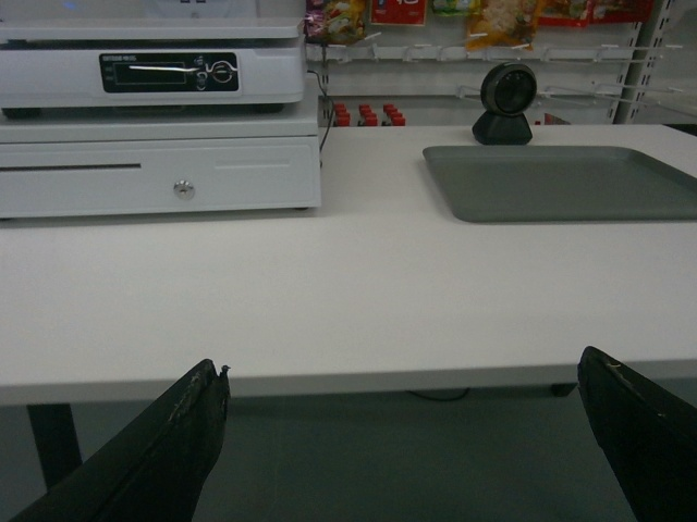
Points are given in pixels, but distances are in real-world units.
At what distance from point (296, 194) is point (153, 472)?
0.455 metres

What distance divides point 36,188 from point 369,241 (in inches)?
14.45

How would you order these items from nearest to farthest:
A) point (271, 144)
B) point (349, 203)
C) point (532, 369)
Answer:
point (532, 369), point (271, 144), point (349, 203)

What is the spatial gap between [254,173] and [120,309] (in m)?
0.206

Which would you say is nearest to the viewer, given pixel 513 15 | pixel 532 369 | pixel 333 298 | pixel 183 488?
pixel 183 488

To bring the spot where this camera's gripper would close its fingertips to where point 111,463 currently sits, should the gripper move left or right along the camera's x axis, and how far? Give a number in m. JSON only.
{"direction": "left", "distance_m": 0.047}

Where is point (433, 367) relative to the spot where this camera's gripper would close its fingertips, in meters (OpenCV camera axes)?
(0.047, 0.047, 0.208)

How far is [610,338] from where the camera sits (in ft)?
1.103

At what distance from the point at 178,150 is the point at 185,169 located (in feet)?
0.069

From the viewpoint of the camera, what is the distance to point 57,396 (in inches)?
11.82

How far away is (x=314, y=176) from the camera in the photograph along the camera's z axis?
19.71 inches

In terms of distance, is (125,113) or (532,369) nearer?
(532,369)

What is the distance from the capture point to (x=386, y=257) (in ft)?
1.457

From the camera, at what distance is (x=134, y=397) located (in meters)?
0.304

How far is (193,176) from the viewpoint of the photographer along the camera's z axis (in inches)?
19.26

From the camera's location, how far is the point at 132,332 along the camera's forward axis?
341mm

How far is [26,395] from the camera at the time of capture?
0.979ft

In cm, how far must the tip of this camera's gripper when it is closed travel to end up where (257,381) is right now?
22.3

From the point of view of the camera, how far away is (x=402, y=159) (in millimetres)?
735

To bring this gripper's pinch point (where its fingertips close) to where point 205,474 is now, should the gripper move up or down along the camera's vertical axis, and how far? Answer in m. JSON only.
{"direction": "down", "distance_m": 0.021}

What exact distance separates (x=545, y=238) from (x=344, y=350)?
0.933 ft

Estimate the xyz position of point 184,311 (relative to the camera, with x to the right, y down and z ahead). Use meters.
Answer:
(-0.141, 0.036, 0.366)

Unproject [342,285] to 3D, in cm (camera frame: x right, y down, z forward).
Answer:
(-1.1, 1.5, 39.9)

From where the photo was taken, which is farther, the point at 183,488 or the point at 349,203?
the point at 349,203

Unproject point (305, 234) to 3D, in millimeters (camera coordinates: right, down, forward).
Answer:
(-54, -38, 488)

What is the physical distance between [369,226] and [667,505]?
1.447 feet

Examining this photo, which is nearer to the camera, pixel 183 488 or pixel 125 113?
pixel 183 488
